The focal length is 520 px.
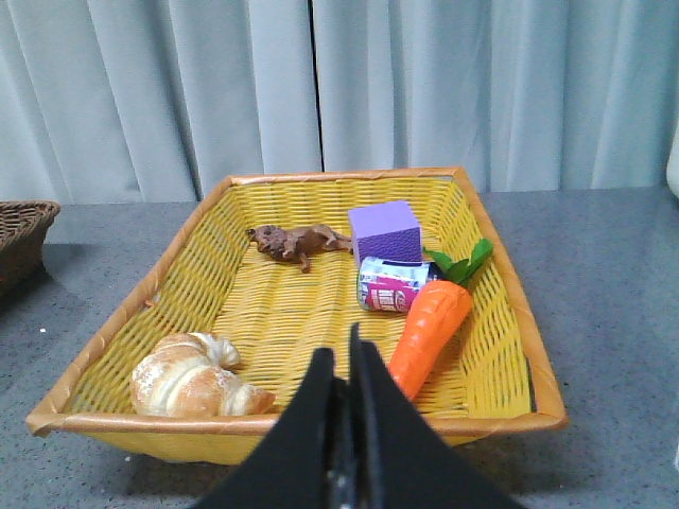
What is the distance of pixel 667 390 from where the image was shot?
36.9cm

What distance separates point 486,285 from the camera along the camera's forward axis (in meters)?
0.41

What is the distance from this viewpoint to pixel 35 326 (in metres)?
0.50

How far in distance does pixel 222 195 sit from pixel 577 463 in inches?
16.69

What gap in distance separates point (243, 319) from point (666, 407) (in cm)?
33.1

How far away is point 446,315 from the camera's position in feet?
1.24

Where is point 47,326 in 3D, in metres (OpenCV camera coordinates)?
(-0.275, 0.080, 0.501)

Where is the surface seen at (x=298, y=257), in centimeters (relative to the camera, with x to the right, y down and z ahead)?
(-3.9, 1.6, 54.7)

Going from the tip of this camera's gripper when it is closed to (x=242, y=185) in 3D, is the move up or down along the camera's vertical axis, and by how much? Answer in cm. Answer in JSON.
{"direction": "up", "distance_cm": 9.8}

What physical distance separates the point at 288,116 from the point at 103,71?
26.0 cm

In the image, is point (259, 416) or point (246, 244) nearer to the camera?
point (259, 416)

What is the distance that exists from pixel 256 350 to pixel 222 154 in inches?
15.94

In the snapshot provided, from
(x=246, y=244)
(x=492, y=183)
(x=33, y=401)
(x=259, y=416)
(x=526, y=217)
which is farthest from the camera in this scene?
(x=492, y=183)

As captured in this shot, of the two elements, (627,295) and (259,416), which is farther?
(627,295)

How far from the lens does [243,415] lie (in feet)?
1.03

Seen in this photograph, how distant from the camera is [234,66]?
707mm

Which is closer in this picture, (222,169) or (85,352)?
(85,352)

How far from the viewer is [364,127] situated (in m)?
0.73

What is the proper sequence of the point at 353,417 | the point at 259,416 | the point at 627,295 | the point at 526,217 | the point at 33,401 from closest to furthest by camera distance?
the point at 353,417, the point at 259,416, the point at 33,401, the point at 627,295, the point at 526,217

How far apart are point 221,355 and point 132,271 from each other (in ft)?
0.86

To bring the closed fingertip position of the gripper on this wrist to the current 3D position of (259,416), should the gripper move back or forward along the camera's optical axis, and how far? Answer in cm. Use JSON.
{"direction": "forward", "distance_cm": 16.8}

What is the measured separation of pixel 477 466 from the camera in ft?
1.05

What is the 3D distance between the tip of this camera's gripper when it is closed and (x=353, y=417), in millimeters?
19

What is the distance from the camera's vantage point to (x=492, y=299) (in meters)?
0.39

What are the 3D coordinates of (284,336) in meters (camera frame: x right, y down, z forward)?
(-0.044, 0.081, 0.449)

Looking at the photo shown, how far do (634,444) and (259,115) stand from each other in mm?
577

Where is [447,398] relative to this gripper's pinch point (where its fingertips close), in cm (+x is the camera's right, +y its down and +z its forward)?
(7.4, 7.6, 24.5)
